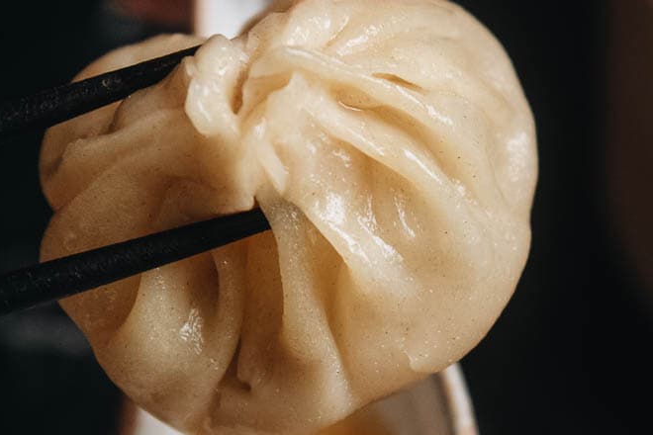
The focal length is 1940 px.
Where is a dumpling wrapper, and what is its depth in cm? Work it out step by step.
Position in the image: (332, 192)
Endpoints: (101, 363), (504, 57)
Size in pixels = √((504 − 101)² + (363 − 57)²) = 506 px
True size ≈ 5.2 cm
Distance from the camera = focal length × true size / size in pixels = 1940 × 5.2 / 506 = 19.9 cm
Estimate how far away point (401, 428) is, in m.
0.23
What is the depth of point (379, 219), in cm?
19.7
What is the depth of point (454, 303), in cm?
19.8
